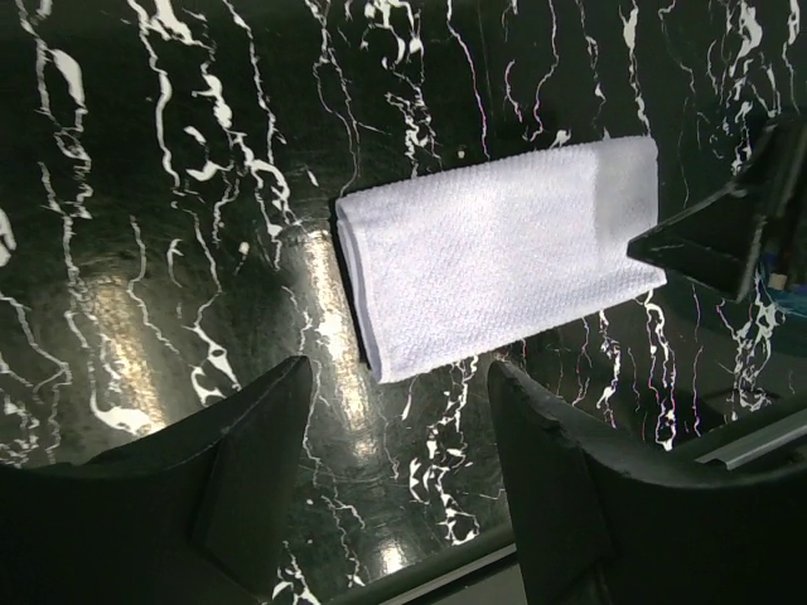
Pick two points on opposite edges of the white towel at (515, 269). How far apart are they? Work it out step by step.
Real size ≈ 12.3 cm
Edge pixels: (489, 162), (531, 334)
Size in the image = √((531 - 489)² + (334 - 162)²) = 177 px
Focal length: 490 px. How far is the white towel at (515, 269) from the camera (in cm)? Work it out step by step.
Depth = focal length · real size / size in the image = 490 · 12.3 / 177 = 34.1 cm
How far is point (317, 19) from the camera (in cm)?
28.8
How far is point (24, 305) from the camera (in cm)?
26.0
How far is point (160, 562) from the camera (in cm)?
6.5
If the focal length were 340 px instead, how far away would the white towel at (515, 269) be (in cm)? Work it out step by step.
Depth = focal length · real size / size in the image = 340 · 12.3 / 177 = 23.6 cm
